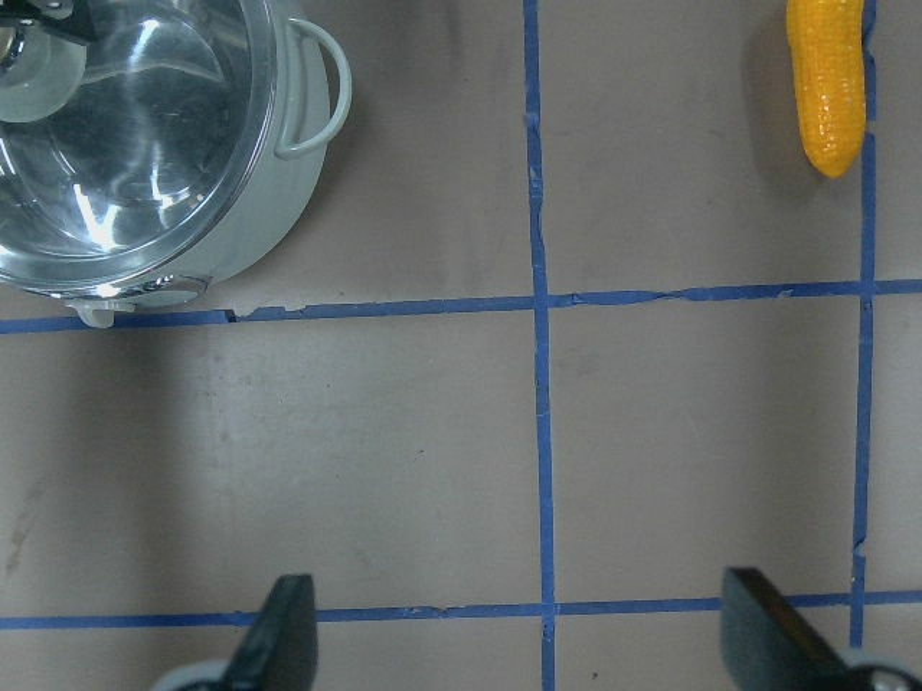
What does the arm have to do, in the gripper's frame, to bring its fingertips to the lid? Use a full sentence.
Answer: The fingertips need to go 22.0 centimeters left, 15.9 centimeters up and 27.5 centimeters forward.
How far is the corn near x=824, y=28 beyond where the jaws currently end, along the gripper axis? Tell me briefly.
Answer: 29.0 centimeters from the fingertips.
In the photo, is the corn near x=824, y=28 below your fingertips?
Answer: No.
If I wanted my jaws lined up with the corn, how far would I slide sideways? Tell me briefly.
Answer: From here, 22.0 centimeters right.
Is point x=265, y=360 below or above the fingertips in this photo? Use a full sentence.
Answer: Point x=265, y=360 appears above the fingertips in the photo.
